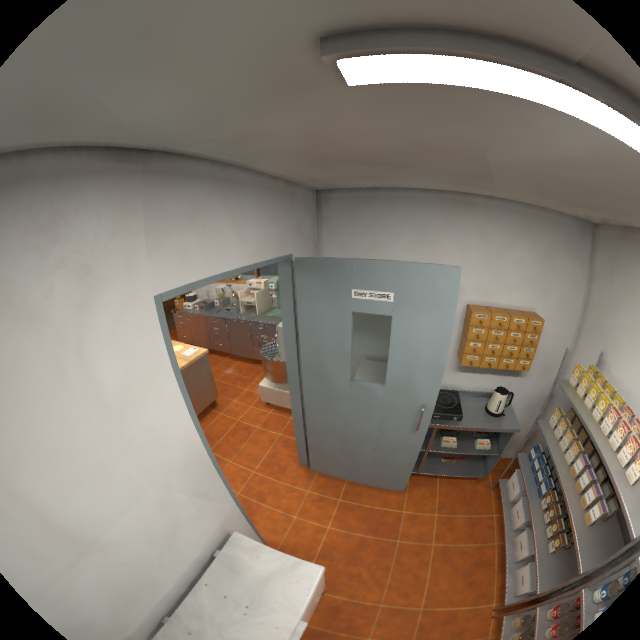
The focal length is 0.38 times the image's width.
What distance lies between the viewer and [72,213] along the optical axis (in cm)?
33.7

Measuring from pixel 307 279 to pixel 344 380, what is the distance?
2.350ft

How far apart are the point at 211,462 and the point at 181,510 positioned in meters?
0.281

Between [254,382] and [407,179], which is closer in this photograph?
[407,179]

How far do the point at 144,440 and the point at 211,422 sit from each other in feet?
8.381

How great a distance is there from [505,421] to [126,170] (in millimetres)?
2618

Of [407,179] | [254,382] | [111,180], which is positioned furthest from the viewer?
[254,382]

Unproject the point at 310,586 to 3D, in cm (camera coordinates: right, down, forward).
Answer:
(-4.4, 122.7, 64.7)

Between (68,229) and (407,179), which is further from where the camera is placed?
(407,179)

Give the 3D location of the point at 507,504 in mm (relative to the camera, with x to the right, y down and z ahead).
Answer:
(1657, 1631, 1270)

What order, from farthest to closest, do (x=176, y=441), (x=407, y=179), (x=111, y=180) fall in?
(x=407, y=179) > (x=176, y=441) > (x=111, y=180)

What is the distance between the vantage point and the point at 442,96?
1.062ft

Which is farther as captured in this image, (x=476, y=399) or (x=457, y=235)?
(x=476, y=399)

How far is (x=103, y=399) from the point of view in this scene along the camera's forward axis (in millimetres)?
473

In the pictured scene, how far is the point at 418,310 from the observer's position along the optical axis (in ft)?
4.198

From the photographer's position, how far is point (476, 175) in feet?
2.947

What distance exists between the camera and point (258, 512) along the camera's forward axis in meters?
1.702

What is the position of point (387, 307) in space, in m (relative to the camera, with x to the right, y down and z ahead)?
(0.379, -0.070, 1.344)

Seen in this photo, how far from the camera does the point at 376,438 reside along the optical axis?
1.712 m

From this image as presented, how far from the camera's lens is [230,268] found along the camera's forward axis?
98.4 centimetres

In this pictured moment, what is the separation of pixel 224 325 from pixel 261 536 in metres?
3.410

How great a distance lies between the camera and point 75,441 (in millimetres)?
362

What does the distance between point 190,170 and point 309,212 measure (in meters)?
1.109
